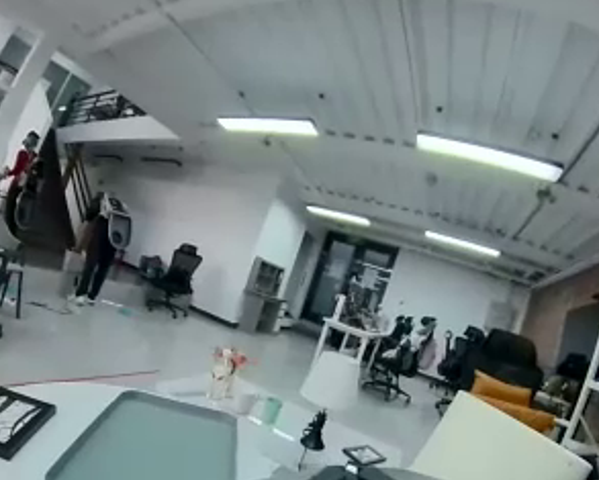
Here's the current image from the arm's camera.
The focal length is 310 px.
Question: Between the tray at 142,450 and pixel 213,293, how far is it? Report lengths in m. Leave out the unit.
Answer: 4.91

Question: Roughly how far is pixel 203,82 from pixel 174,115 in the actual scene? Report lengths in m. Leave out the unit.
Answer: 1.13

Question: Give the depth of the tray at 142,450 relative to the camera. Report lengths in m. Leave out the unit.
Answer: 0.38

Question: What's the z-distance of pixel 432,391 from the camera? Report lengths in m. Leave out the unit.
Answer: 4.25

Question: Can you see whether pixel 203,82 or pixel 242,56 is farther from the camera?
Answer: pixel 203,82

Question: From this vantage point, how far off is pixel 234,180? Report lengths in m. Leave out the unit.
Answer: 5.46

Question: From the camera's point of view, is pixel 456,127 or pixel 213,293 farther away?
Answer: pixel 213,293

